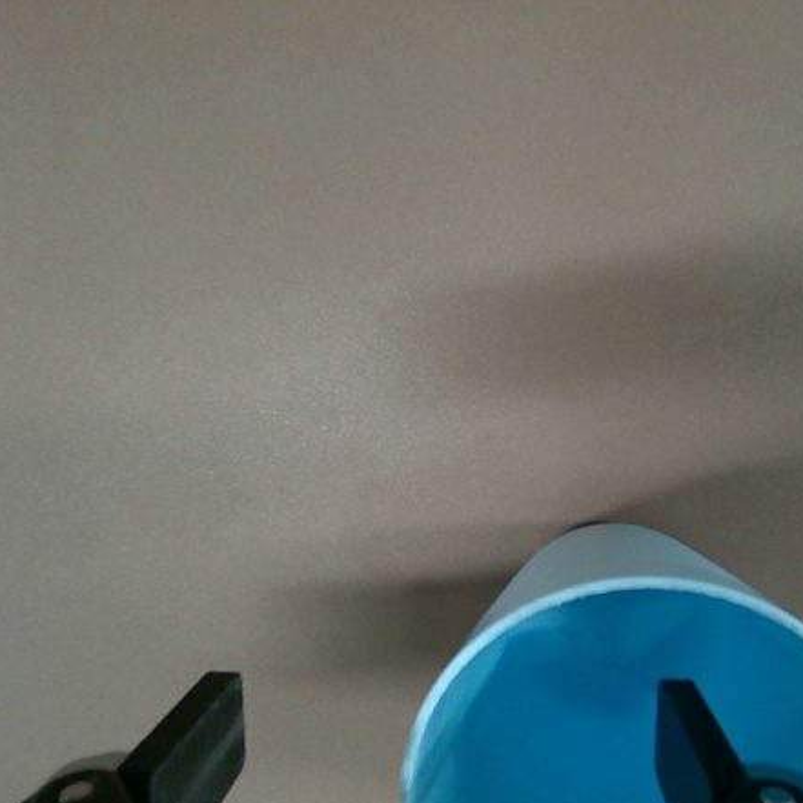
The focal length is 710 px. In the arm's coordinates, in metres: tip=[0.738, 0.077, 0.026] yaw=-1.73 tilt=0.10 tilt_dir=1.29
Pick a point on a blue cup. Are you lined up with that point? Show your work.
Blue cup: at (528, 778)
Going straight down, the gripper lands at: (451, 711)
Gap right in the picture: about 0.018 m
Gap up in the picture: about -0.013 m
Picture right, in the arm's axes = (cos(yaw), sin(yaw)) = (cos(-1.73), sin(-1.73)) = (-0.159, -0.987)
Picture up, in the arm's axes = (-sin(yaw), cos(yaw)) = (0.987, -0.159)
Move = gap right * picture right + gap up * picture up = 0.018 * (-0.159, -0.987) + (-0.013) * (0.987, -0.159) = (-0.016, -0.016) m
Target = tip + move = (0.738, 0.077) + (-0.016, -0.016) = (0.722, 0.061) m
Distance to move = sqrt((-0.016)^2 + (-0.016)^2) = 0.023 m
Lined up (within 0.02 m)? 0.023 >= 0.02, so no
